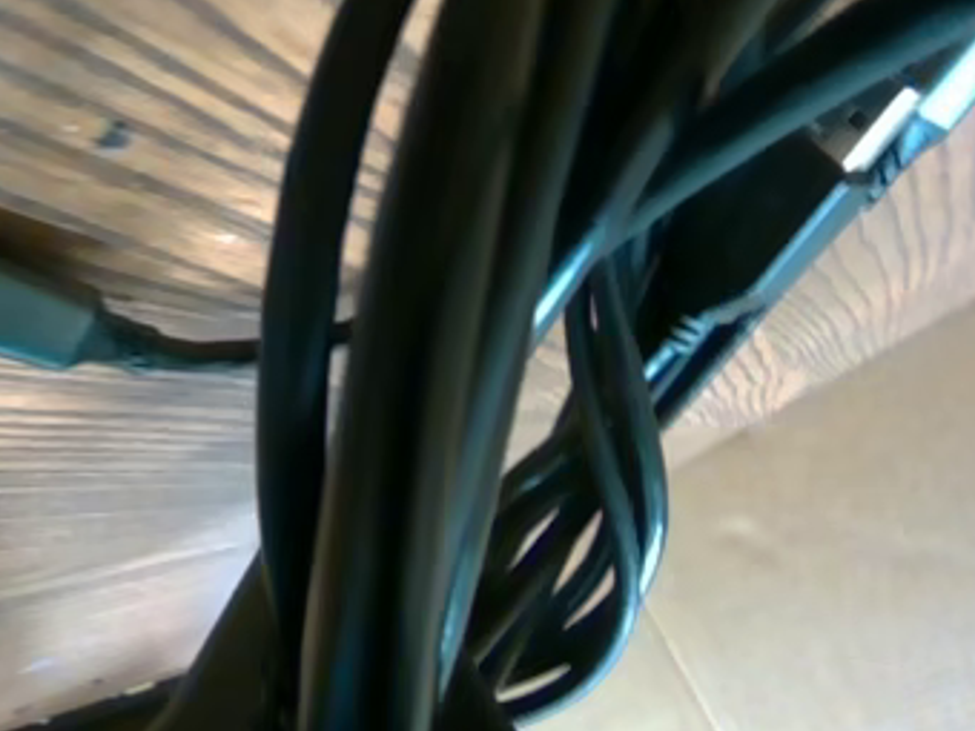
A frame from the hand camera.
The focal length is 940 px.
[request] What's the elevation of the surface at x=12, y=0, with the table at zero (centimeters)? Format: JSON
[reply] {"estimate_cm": 0.0}
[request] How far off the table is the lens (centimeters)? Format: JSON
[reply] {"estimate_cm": 6.0}
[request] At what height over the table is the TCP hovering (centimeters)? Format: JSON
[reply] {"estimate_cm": 4.8}
